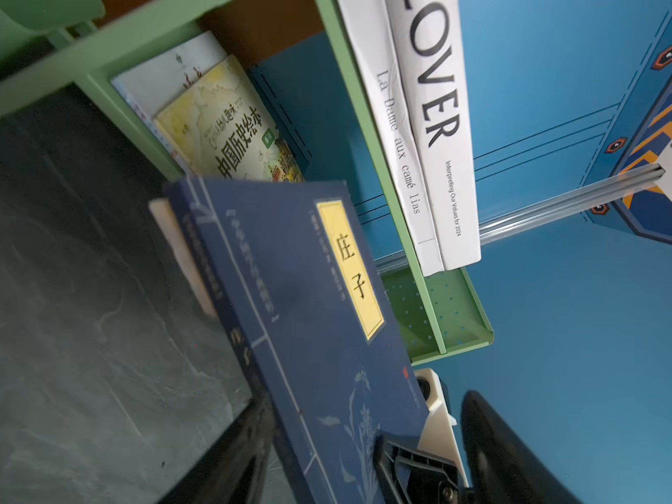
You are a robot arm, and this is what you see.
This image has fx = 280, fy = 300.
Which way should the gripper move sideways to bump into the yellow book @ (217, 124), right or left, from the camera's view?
Left
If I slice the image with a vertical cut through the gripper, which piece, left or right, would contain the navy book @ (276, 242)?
Left
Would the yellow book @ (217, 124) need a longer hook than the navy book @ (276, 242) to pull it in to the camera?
Yes
